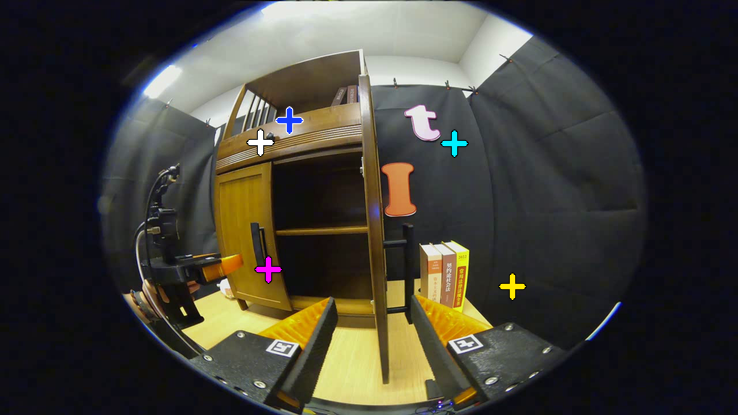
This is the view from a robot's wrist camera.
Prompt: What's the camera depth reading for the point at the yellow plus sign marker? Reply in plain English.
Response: Looks like 0.717 meters.

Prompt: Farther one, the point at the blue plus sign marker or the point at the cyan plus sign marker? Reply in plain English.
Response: That's the point at the cyan plus sign marker.

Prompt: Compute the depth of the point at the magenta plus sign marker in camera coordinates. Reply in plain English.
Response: The depth is 0.466 meters.

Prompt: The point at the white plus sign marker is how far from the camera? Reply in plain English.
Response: Roughly 0.462 meters.

